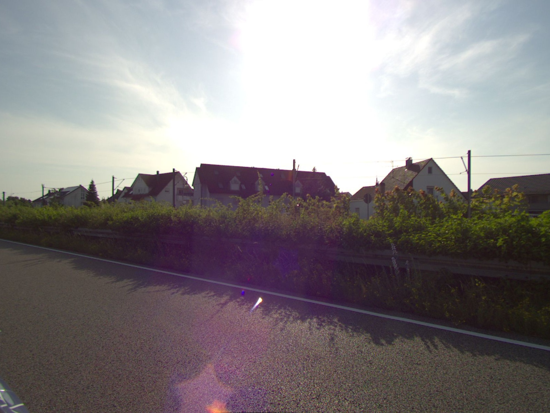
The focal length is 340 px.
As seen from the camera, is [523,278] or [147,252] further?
[147,252]

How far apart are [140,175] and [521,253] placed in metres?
81.5

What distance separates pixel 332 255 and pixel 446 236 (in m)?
1.94

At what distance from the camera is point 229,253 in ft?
27.2

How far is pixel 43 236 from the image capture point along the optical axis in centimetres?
1559

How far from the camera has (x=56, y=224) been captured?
1489 cm

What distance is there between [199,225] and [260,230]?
2.34 m

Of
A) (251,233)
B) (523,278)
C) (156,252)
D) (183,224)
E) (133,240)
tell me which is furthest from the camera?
(133,240)

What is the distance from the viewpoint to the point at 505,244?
4600 mm

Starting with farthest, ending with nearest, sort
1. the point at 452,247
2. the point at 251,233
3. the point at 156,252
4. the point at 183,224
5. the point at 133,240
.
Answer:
the point at 133,240, the point at 156,252, the point at 183,224, the point at 251,233, the point at 452,247

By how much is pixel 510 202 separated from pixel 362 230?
9.98 ft

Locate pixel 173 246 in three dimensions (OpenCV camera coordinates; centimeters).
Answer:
(-296, 114, 988)

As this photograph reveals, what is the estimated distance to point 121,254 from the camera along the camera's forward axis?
10414 mm

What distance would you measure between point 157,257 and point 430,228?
734cm

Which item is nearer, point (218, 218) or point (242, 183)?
point (218, 218)

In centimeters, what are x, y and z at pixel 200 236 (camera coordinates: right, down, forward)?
(-197, 78, 897)

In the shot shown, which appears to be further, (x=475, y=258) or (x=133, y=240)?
(x=133, y=240)

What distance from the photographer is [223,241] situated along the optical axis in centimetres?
844

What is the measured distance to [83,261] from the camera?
10.4m

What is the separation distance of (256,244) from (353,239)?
7.93 ft

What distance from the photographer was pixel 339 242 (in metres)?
6.39

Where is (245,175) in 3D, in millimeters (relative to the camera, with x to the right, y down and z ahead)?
(-5976, -6005, 68089)

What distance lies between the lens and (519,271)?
4.75 m
